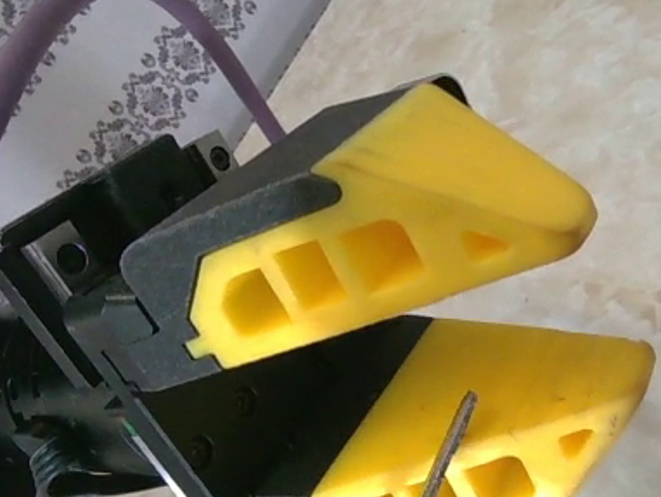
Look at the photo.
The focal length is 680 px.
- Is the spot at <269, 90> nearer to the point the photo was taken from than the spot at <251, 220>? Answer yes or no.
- No.
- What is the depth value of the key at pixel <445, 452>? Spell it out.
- Eleven centimetres.
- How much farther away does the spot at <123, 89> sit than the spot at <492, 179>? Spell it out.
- Sixty-three centimetres.
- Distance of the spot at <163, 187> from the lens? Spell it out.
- Fourteen centimetres.
